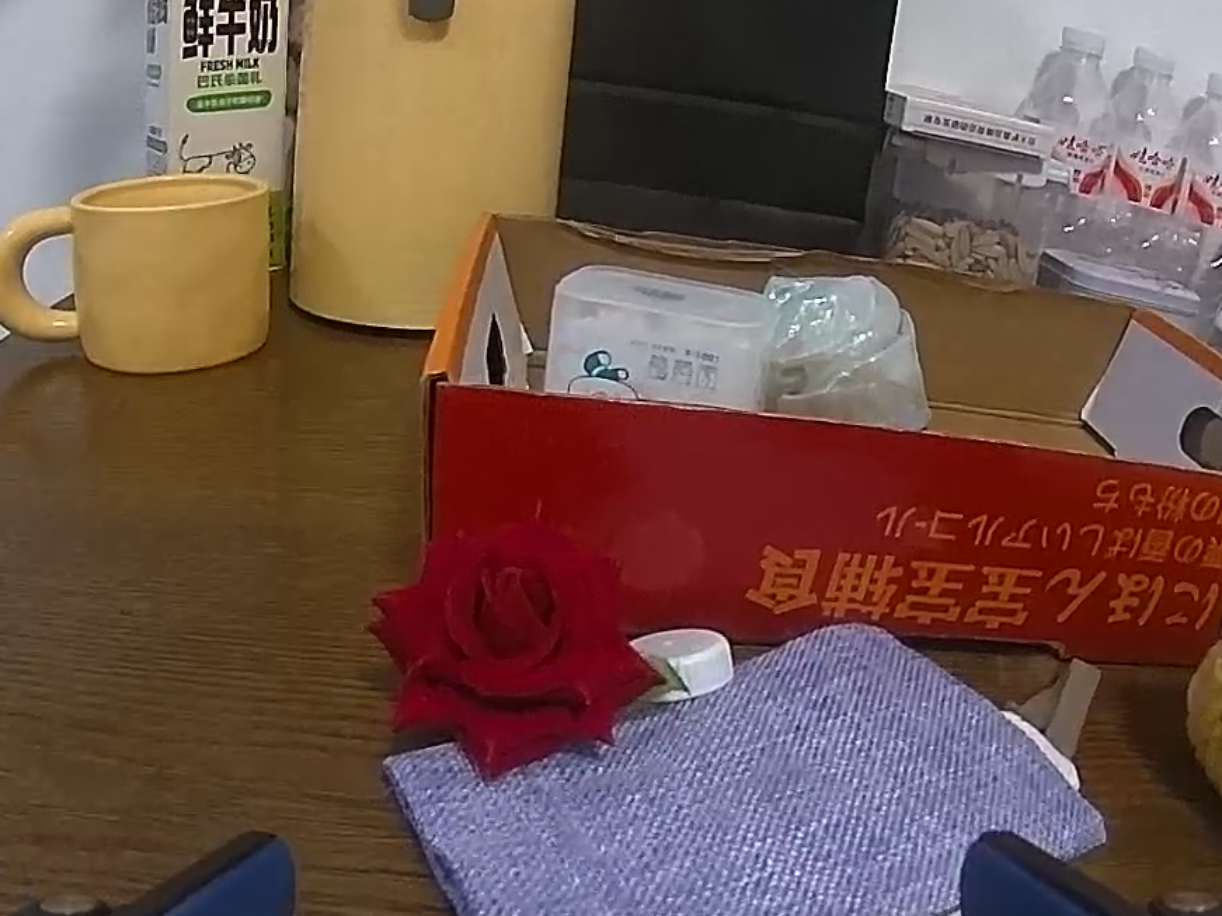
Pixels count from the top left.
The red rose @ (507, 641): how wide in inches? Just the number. 1.9
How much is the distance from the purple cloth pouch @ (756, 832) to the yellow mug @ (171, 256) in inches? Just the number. 13.8
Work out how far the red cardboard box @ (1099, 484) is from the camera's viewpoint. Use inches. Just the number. 10.6
